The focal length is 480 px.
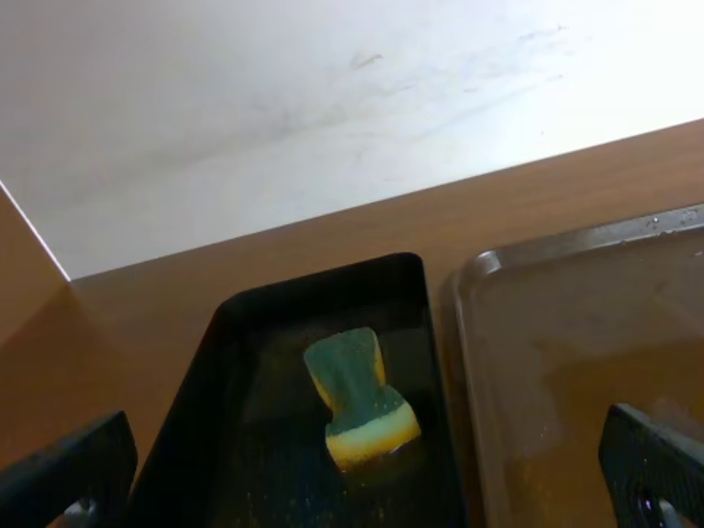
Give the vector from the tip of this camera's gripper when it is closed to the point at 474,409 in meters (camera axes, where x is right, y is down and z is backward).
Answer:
(0.072, 0.055, -0.192)

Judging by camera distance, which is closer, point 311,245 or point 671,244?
point 671,244

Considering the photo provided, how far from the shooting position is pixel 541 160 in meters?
0.575

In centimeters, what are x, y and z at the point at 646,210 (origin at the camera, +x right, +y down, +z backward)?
(26.9, -4.9, -42.1)

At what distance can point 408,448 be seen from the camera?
290 millimetres

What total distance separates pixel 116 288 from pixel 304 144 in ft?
1.041

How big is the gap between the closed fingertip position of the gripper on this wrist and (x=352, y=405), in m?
0.204

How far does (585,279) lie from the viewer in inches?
14.42

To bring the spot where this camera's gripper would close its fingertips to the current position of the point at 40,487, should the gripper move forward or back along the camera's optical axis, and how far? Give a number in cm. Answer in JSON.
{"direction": "back", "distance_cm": 2.3}

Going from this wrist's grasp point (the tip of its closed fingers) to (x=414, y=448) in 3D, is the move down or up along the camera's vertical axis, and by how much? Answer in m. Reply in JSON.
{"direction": "down", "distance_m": 0.078}

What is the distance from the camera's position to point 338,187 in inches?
24.49

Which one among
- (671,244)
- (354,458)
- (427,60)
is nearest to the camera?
(354,458)

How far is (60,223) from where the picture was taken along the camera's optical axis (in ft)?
2.231

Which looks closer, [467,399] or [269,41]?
[467,399]

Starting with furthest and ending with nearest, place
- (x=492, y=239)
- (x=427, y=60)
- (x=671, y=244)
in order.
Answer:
(x=427, y=60)
(x=492, y=239)
(x=671, y=244)

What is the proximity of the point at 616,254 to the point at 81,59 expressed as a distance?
0.605 meters

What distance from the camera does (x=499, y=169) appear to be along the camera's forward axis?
1.946 feet

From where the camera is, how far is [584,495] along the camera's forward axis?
23.2 centimetres

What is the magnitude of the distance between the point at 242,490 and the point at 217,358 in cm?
12.1

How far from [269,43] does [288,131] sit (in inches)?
3.94

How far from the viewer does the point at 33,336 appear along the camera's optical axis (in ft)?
1.962

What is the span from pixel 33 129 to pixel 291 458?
55.4 centimetres

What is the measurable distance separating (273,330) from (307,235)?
0.188 metres

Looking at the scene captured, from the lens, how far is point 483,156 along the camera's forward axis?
58.7 cm

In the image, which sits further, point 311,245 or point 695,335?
point 311,245

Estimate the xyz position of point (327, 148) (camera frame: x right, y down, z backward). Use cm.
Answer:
(-3.0, -14.3, -59.6)

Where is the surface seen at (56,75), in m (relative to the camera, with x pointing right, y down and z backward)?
(-0.348, -0.222, -0.572)
